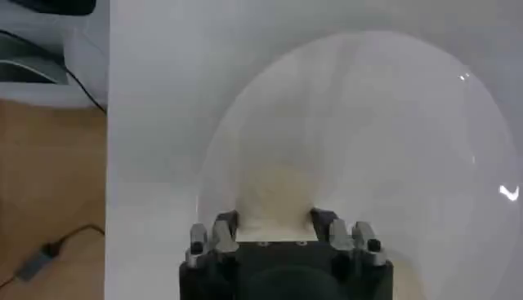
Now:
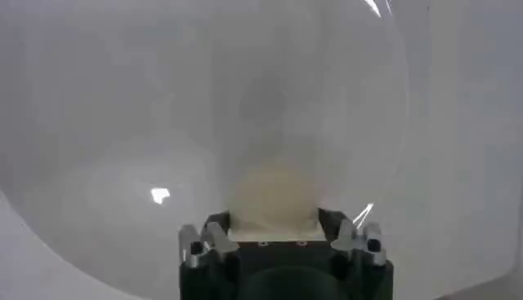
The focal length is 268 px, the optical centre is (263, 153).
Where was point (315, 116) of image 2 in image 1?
[431, 221]
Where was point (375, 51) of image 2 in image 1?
[491, 174]
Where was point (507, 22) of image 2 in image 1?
out of view
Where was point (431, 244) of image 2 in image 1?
out of view
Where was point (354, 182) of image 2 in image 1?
[456, 282]
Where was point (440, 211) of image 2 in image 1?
out of view
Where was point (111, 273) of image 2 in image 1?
out of view
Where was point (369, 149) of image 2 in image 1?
[474, 256]
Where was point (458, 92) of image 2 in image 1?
out of view
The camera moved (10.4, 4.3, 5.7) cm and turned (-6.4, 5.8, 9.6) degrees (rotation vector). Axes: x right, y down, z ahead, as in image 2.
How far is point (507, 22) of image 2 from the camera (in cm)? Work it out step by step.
In image 1: out of view, so can't triangulate
Estimated depth ≈ 26.8 cm
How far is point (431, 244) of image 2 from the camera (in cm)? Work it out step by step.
In image 1: out of view, so can't triangulate
Estimated depth ≈ 29.3 cm
